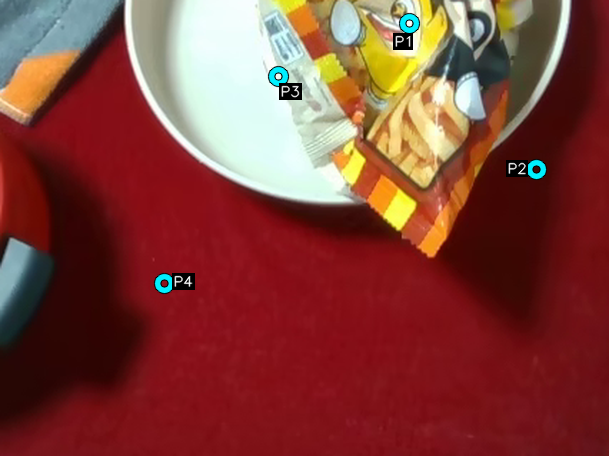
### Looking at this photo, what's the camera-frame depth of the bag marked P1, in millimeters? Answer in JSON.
{"answer_mm": 397}

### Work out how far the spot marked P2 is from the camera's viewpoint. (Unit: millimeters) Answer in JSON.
{"answer_mm": 413}

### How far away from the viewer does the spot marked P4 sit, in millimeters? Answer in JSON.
{"answer_mm": 416}

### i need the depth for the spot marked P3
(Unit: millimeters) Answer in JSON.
{"answer_mm": 382}

